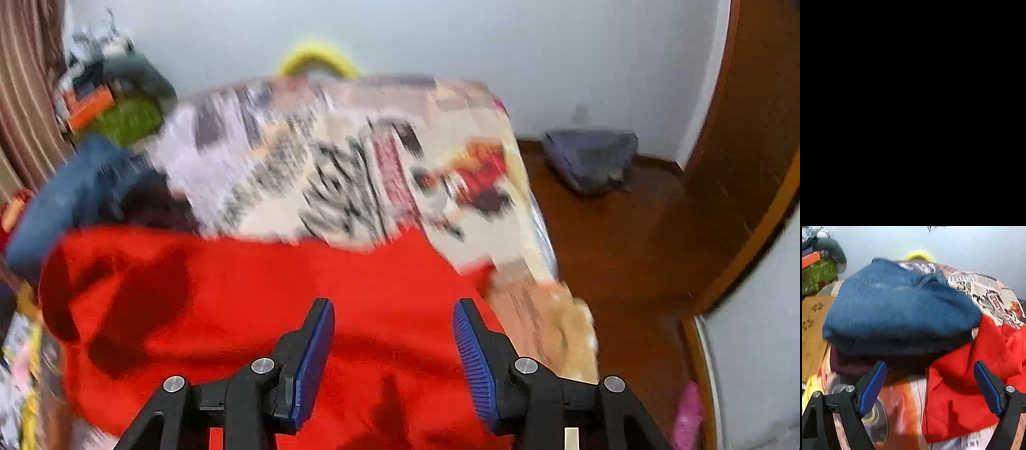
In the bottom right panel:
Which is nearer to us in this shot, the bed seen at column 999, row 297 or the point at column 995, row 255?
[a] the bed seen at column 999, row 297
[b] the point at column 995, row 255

a

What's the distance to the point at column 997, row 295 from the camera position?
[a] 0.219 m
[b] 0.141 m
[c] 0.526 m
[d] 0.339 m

c

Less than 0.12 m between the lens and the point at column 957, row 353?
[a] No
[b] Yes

a

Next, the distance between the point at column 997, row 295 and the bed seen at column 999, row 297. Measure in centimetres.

1.7 cm

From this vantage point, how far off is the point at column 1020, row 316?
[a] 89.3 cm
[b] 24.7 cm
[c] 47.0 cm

c

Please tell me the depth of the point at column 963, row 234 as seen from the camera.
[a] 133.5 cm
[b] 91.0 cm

b

